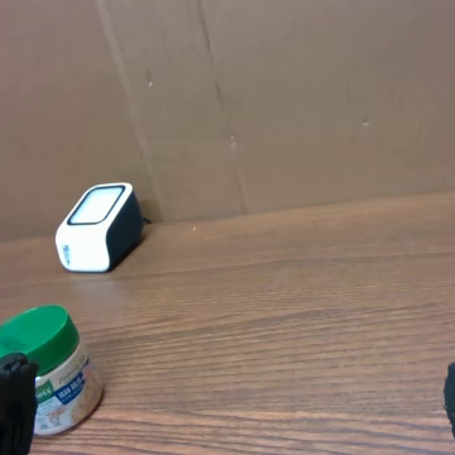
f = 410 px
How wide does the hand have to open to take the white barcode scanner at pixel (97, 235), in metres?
In reality, the white barcode scanner at pixel (97, 235) is 0.116 metres wide.
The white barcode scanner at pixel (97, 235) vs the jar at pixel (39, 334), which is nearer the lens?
The nearer to the camera, of the white barcode scanner at pixel (97, 235) and the jar at pixel (39, 334), is the jar.
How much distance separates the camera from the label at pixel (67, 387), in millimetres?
From where the picture was taken, the label at pixel (67, 387) is about 318 millimetres away.
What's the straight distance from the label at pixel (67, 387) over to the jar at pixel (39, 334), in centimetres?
The straight-line distance between the label at pixel (67, 387) and the jar at pixel (39, 334) is 4.7 centimetres.
